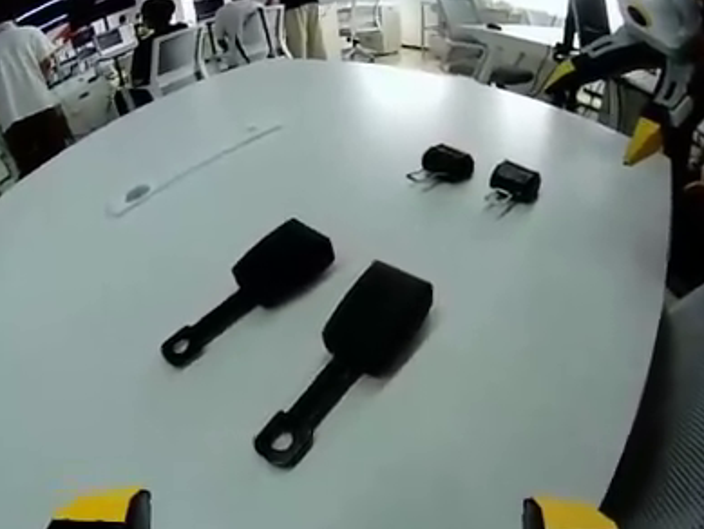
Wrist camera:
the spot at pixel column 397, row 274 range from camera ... 263 mm
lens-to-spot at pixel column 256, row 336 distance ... 271 mm
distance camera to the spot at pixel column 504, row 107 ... 617 mm
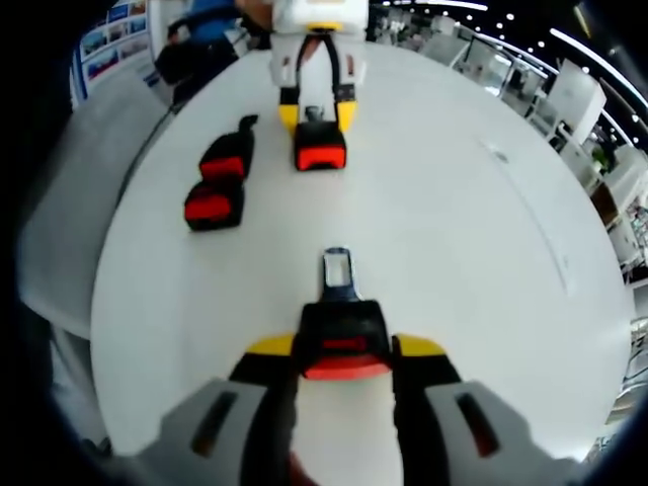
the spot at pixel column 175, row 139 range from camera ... 252 mm
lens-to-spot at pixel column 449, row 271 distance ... 166 mm
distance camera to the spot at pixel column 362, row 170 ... 219 mm
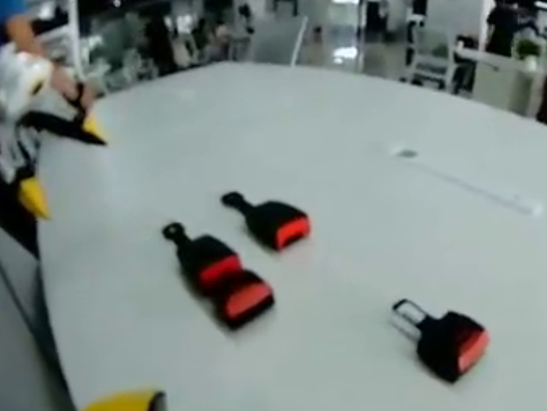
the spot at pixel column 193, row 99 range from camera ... 1136 mm
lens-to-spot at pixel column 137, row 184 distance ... 599 mm
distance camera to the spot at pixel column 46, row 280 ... 390 mm
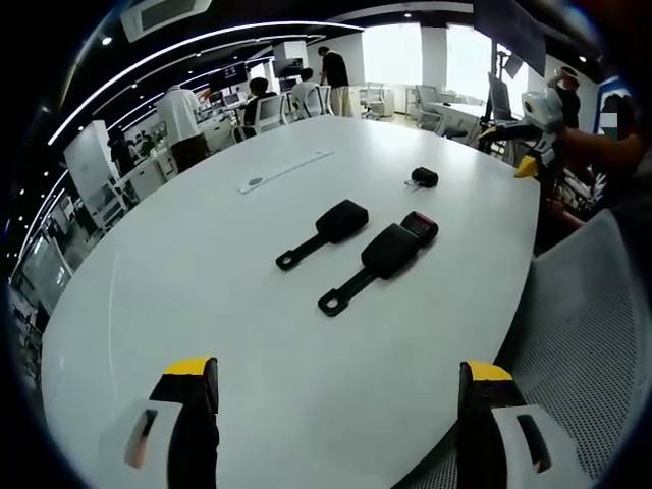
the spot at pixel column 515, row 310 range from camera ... 214 mm
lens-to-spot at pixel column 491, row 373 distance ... 73 mm
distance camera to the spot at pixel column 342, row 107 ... 3239 mm
